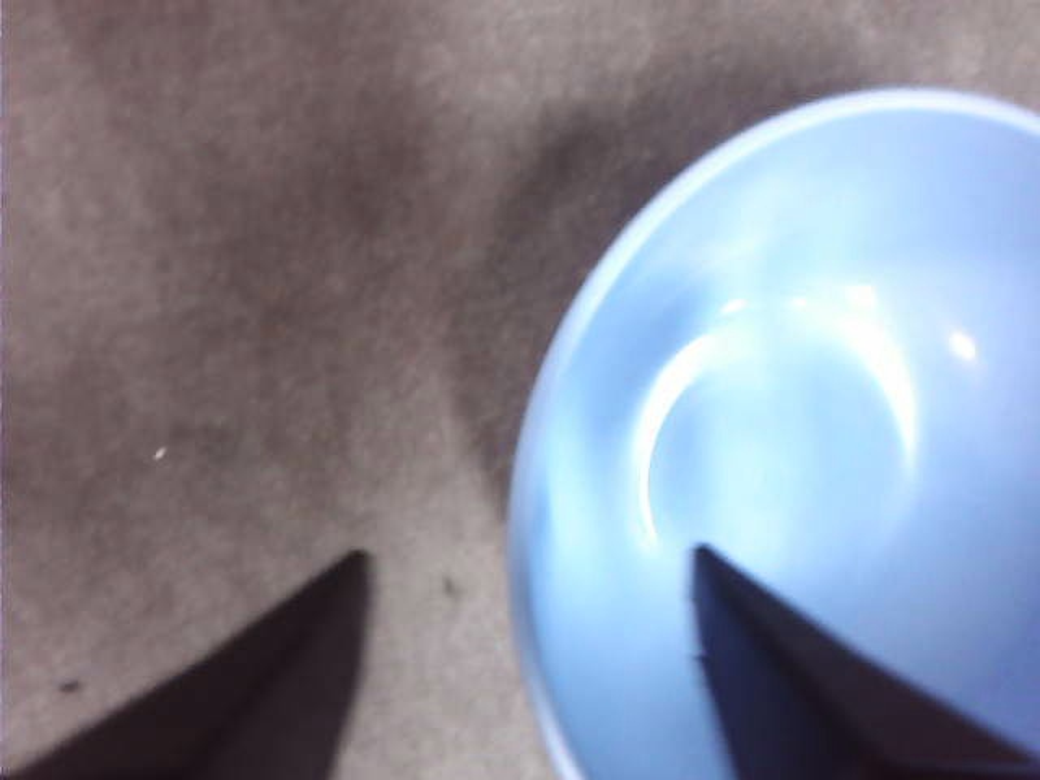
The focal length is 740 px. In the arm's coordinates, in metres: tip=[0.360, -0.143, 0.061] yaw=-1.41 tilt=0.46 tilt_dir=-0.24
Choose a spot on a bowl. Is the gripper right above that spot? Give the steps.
Bowl: pixel (813, 408)
Where the gripper would land: (537, 568)
Offset right in the image ~ 0.065 m
Offset up in the image ~ 0.028 m
Image right, in the arm's axes = (cos(yaw), sin(yaw)) = (cos(-1.41), sin(-1.41)) = (0.160, -0.987)
Image up, in the arm's axes = (-sin(yaw), cos(yaw)) = (0.987, 0.160)
Move = offset right * image right + offset up * image up = 0.065 * (0.160, -0.987) + 0.028 * (0.987, 0.160) = (0.038, -0.060) m
Target = tip + move = (0.360, -0.143) + (0.038, -0.060) = (0.398, -0.203) m
Length of the move = sqrt(0.038**2 + (-0.060)**2) = 0.071 m
Lined up (within 0.02 m)? 0.071 >= 0.02, so no
